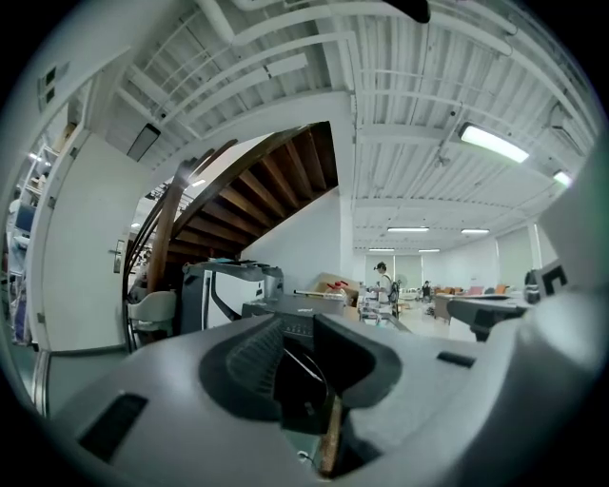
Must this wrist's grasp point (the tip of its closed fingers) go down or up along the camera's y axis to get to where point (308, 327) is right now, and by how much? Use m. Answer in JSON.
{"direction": "down", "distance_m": 0.351}

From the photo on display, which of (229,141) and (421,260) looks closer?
(229,141)

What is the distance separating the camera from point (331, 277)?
6.535 feet

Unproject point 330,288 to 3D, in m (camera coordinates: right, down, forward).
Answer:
(0.287, 0.449, 1.381)

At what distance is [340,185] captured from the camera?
6.569ft

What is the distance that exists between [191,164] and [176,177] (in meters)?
0.265

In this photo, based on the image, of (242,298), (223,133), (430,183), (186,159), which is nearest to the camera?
(242,298)

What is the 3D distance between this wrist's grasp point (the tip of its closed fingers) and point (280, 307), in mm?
757

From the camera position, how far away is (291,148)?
4.355ft

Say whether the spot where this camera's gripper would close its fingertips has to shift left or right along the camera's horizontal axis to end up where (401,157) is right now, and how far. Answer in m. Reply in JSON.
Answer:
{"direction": "right", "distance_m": 1.352}

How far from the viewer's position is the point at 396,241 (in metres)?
4.678

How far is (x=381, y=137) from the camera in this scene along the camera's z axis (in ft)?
3.734

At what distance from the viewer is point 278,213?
2134mm

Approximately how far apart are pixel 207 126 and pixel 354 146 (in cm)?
168.0

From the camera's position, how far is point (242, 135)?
3.924ft

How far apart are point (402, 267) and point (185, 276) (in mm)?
6625

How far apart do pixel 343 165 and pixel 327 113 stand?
28.26 inches

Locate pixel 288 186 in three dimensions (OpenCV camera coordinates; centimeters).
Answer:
(-17.8, -77.6, 186.3)

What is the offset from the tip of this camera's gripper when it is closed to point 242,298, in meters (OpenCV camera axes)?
(-0.461, 0.360, 0.895)

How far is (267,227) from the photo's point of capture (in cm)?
236.5

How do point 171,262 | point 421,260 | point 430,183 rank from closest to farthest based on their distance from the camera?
point 171,262, point 430,183, point 421,260

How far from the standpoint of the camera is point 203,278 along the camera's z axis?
3.236 feet

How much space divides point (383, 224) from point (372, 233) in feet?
1.717

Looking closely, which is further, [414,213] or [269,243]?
[414,213]

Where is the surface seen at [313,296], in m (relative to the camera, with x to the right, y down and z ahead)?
(0.119, 0.536, 1.410)

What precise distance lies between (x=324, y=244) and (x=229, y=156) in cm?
173.8

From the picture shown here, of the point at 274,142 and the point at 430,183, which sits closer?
the point at 274,142
